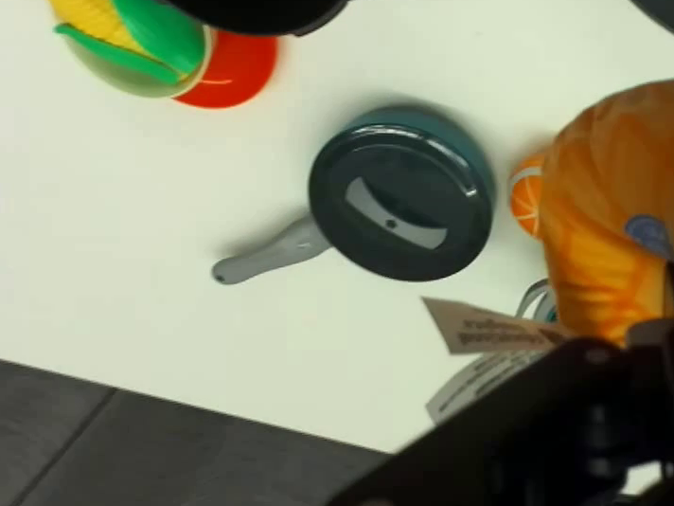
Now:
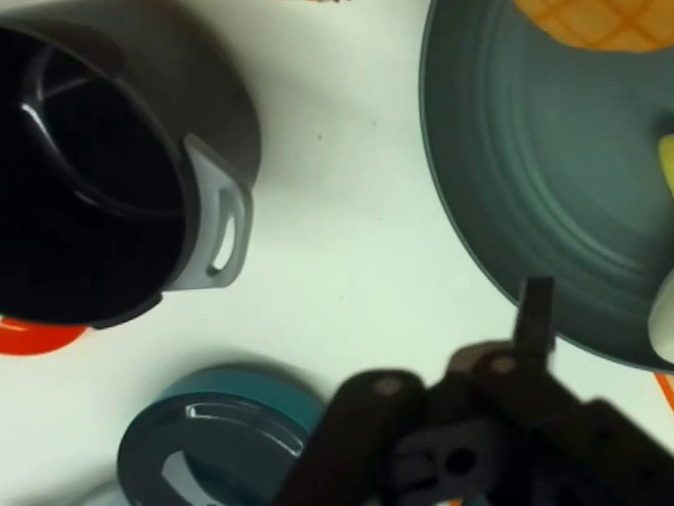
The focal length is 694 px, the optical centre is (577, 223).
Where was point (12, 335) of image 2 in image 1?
[208, 89]
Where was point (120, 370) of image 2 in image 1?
[297, 119]
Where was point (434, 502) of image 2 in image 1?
on the gripper
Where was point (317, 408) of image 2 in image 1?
[466, 139]
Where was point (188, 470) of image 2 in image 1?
[368, 191]
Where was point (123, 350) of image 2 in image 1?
[297, 102]
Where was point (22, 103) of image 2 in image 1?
out of view
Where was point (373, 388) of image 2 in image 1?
on the gripper
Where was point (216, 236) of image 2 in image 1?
out of view
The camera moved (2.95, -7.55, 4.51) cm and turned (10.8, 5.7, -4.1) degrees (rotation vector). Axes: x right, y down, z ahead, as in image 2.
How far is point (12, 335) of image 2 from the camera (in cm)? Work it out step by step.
Same point in image 1: (208, 89)
Lens distortion: small
With the camera's turn undone = (208, 89) rotated by (-10.8, -5.7, 4.1) degrees = (130, 188)
Shift in y = 188 - 335 = -147 px
Pixels from centre = 188 - 223 = -35 px
Depth = (focal length · move down - pixels from centre · move ahead) / shift = (694 · (-7.55) - (-35) · 4.51) / (-147) = (-5239.7 - (-157.85)) / (-147) = -5081.85 / (-147) = 34.6 cm
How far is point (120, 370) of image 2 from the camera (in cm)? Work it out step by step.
Same point in image 1: (297, 119)
Lens distortion: small
With the camera's turn undone = (297, 119) rotated by (-10.8, -5.7, 4.1) degrees = (221, 226)
Shift in y = 226 - 370 = -144 px
Pixels from centre = 226 - 223 = 3 px
Depth = (focal length · move down - pixels from centre · move ahead) / shift = (694 · (-7.55) - 3 · 4.51) / (-144) = (-5239.7 - 13.53) / (-144) = -5253.23 / (-144) = 36.5 cm
